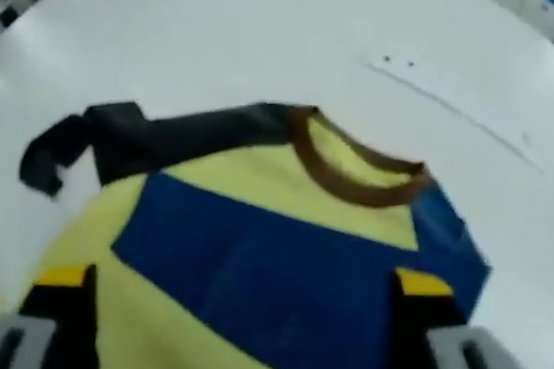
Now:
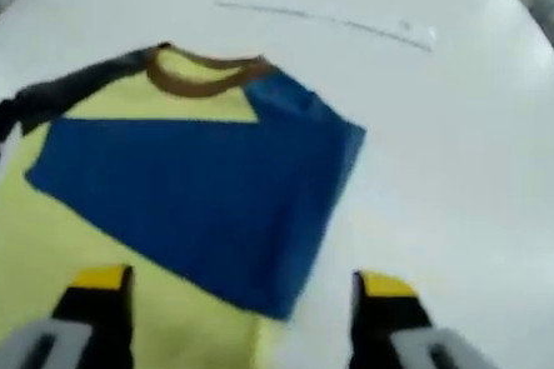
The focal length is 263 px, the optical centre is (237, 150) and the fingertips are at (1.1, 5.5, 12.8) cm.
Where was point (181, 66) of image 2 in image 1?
[342, 155]
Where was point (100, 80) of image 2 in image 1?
[225, 139]
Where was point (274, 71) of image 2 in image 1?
[434, 187]
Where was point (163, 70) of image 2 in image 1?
[320, 155]
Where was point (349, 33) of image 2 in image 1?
[476, 134]
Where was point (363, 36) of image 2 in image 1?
[487, 141]
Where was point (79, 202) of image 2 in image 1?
[196, 301]
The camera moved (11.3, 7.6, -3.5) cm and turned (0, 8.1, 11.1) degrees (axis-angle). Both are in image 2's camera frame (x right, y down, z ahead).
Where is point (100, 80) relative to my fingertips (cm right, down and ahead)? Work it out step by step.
Same point in image 1: (225, 139)
Lens distortion: too large to triangulate
Depth ≈ 27.0 cm
Right of the camera ≈ -16.0 cm
Down from the camera ≈ -8.2 cm
From the fingertips = (right, down, depth) − fingertips = (-16.0, -8.2, 27.0) − (1.1, 5.5, 12.8) = (-17.1, -13.7, 14.2) cm
Between the fingers? no
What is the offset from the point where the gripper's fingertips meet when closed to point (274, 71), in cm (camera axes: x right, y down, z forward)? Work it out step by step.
Same point in image 1: (434, 187)
Lens distortion: too large to triangulate
Depth ≈ 23.6 cm
Right of the camera ≈ 3.4 cm
Down from the camera ≈ -7.3 cm
From the fingertips = (right, down, depth) − fingertips = (3.4, -7.3, 23.6) − (1.1, 5.5, 12.8) = (2.3, -12.8, 10.8) cm
Between the fingers? no
